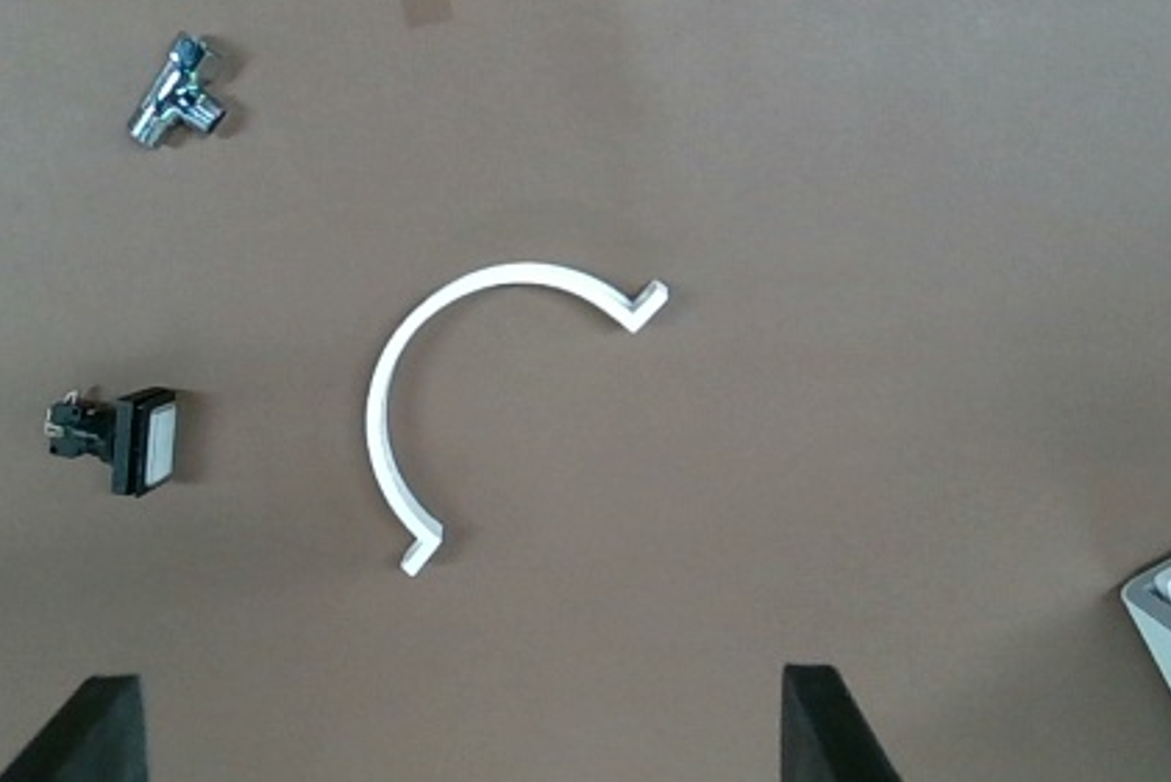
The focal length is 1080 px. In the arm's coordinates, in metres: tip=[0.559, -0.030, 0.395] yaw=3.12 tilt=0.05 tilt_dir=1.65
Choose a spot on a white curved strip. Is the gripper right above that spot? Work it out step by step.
White curved strip: at (507, 274)
Spot straight below the gripper: (514, 300)
Offset right in the picture ≈ -0.003 m
Offset up in the picture ≈ 0.015 m
Picture right, in the arm's axes = (cos(yaw), sin(yaw)) = (cos(3.12), sin(3.12)) = (-1.000, 0.022)
Picture up, in the arm's axes = (-sin(yaw), cos(yaw)) = (-0.022, -1.000)
Move = offset right · picture right + offset up · picture up = -0.003 · (-1.000, 0.022) + 0.015 · (-0.022, -1.000) = (0.003, -0.015) m
Target = tip + move = (0.559, -0.030) + (0.003, -0.015) = (0.562, -0.045) m
Length of the move = √(0.003² + (-0.015)²) = 0.015 m
Lined up (within 0.02 m)? 0.015 < 0.02, so yes
